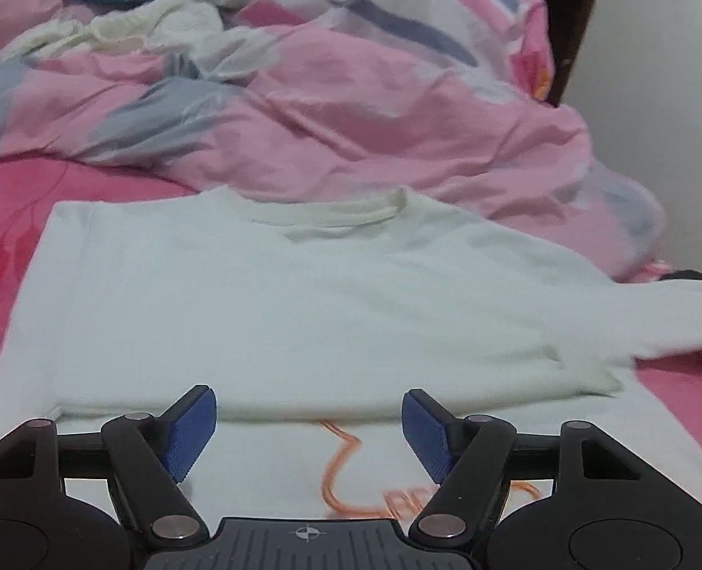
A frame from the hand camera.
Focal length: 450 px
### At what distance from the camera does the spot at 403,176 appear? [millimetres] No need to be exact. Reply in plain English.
It's roughly 471 mm from the lens.

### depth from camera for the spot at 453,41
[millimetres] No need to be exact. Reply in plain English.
Maybe 622 mm.

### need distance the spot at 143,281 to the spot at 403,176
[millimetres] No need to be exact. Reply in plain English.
That's roughly 303 mm.

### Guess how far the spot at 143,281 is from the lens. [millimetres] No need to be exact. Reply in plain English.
Its depth is about 258 mm.

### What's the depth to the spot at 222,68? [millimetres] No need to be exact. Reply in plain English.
Depth: 475 mm.

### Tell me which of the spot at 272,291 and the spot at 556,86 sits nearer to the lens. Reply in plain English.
The closer one is the spot at 272,291.

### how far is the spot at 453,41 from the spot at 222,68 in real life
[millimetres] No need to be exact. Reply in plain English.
About 368 mm apart.

